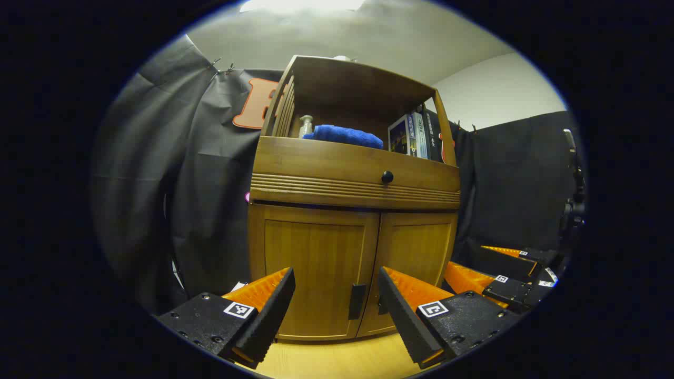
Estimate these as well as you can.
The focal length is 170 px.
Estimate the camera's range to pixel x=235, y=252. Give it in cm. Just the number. 56.7
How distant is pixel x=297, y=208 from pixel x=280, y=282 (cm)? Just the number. 21.3
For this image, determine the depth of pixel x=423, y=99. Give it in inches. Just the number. 22.8
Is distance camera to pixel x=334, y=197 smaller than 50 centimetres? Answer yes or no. yes
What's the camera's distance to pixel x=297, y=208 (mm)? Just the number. 320
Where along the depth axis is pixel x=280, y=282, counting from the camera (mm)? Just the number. 114
